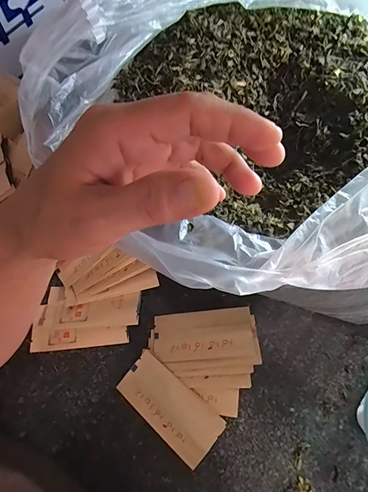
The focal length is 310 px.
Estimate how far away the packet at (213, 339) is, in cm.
33.6
